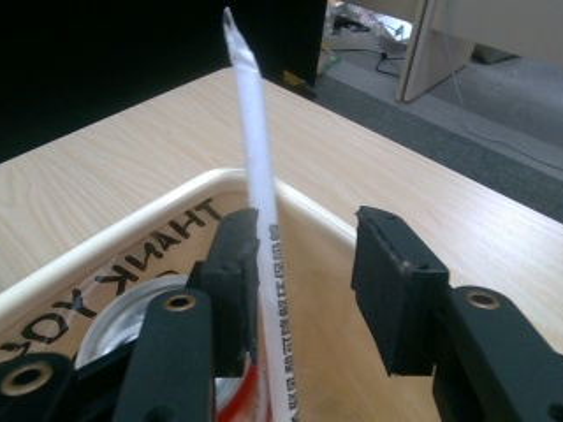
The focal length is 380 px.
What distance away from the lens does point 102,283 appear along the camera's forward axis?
157 mm

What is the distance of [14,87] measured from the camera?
73.2 cm

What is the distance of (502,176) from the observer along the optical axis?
1.431 meters

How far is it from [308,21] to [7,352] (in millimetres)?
1550

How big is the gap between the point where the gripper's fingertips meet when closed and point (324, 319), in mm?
101

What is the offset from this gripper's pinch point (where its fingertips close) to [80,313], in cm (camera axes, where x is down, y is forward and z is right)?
(3.4, 4.3, -9.0)

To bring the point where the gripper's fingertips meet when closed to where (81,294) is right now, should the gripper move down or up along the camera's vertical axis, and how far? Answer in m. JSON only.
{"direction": "down", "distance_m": 0.026}

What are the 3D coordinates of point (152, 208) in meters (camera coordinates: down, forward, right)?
(-0.001, 0.164, -0.056)

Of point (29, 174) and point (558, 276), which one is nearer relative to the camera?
point (558, 276)

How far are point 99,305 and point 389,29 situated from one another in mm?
2387

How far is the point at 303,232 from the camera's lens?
0.574 ft

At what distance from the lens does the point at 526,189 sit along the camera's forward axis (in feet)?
4.558

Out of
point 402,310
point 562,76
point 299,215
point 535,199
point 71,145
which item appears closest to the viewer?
point 402,310

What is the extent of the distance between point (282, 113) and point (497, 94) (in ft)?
5.706

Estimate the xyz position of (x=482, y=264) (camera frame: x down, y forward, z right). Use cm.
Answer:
(4.6, 33.1, 17.3)

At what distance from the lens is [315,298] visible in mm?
194

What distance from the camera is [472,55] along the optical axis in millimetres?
2072

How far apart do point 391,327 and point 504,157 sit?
1679 mm

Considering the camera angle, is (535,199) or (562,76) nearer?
(535,199)

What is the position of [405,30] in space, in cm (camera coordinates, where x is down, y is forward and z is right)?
(-99.7, 212.2, 68.4)

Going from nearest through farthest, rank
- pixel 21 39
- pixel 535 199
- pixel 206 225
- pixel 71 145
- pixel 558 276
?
1. pixel 206 225
2. pixel 558 276
3. pixel 71 145
4. pixel 21 39
5. pixel 535 199

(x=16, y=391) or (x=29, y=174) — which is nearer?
(x=16, y=391)

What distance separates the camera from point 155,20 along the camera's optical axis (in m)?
0.896

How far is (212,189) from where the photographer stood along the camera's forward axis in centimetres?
18.0

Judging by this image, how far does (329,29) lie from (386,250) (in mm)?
2522

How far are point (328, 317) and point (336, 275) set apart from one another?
34mm

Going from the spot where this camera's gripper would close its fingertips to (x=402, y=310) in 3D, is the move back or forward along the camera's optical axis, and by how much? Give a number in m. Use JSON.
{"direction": "back", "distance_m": 0.037}
